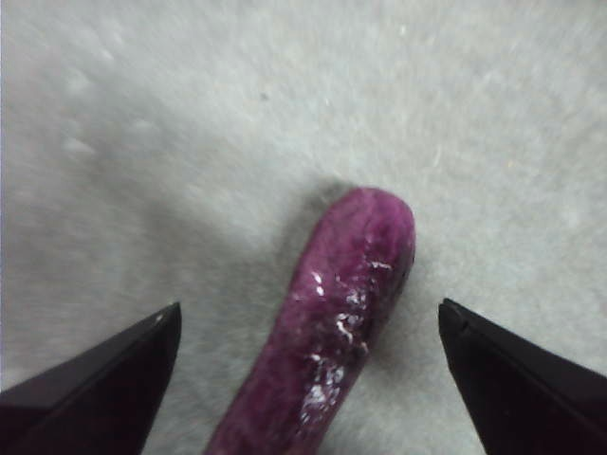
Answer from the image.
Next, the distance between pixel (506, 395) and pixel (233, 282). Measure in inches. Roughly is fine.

5in.

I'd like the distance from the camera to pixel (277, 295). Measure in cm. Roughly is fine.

18cm.

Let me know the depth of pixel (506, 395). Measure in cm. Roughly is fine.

10cm.

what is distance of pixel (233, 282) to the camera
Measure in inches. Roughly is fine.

7in.

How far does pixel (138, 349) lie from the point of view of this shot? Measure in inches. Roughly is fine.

4in.

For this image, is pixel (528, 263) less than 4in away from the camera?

No.

